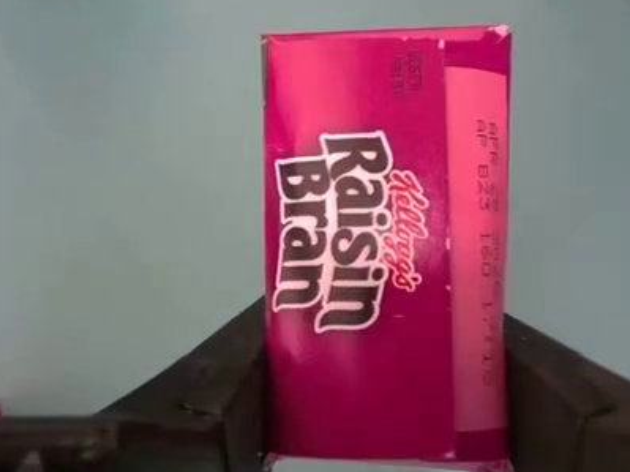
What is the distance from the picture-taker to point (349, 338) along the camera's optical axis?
0.075 meters

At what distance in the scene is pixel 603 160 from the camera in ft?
0.706

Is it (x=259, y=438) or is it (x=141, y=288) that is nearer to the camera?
(x=259, y=438)

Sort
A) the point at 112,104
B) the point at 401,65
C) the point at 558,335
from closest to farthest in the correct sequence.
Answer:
the point at 401,65
the point at 558,335
the point at 112,104

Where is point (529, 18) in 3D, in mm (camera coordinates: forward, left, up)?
(231, -99, 100)

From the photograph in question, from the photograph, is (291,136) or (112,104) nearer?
(291,136)

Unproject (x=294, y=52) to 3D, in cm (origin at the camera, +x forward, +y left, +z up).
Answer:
(7.8, 0.3, 2.8)

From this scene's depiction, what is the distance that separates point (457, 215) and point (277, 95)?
0.108 ft

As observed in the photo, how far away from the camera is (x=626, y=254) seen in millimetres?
207

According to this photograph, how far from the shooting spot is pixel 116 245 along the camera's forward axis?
239 mm

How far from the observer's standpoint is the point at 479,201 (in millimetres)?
76

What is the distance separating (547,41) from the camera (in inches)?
8.96

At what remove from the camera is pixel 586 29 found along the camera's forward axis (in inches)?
8.90

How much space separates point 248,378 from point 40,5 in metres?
0.279

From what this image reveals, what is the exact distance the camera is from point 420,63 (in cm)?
7.6

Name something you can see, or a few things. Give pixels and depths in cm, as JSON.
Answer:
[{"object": "pink Raisin Bran box", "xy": [384, 242], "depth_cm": 7.5}]

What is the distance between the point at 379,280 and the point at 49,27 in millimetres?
267

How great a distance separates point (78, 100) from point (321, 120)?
22.0 cm
